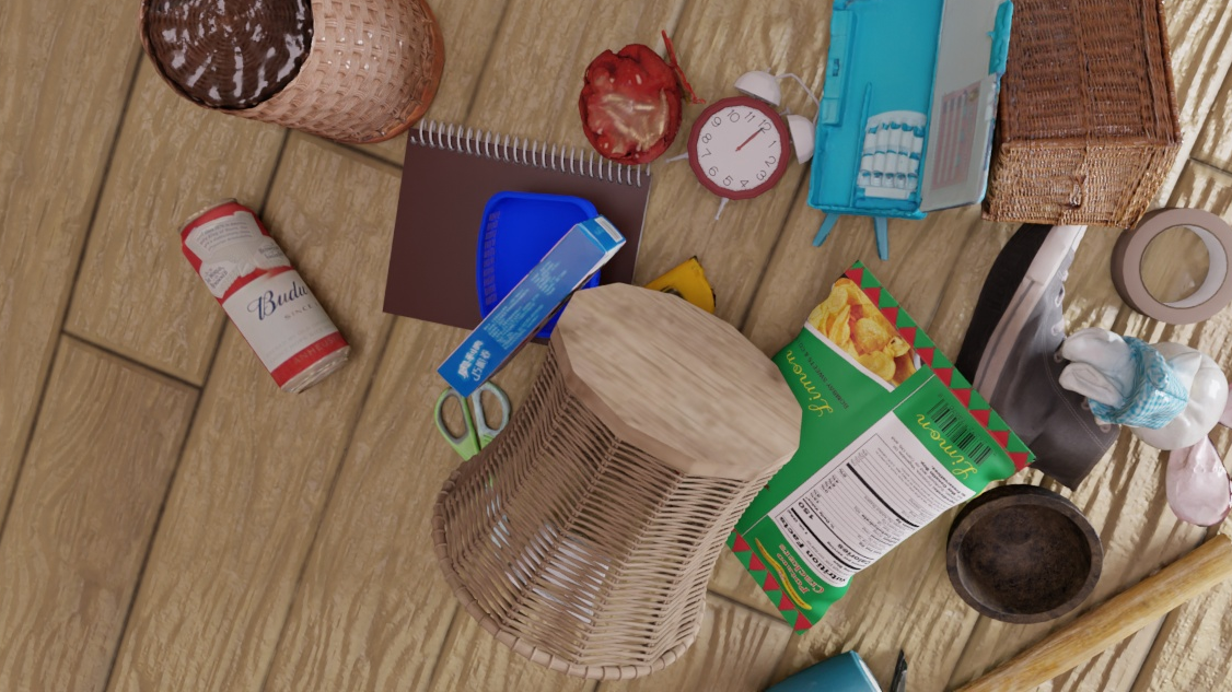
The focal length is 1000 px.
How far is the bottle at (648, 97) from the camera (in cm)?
79.0
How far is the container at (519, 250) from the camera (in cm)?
81.8
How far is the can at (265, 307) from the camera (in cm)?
85.7
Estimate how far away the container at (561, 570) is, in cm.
84.0
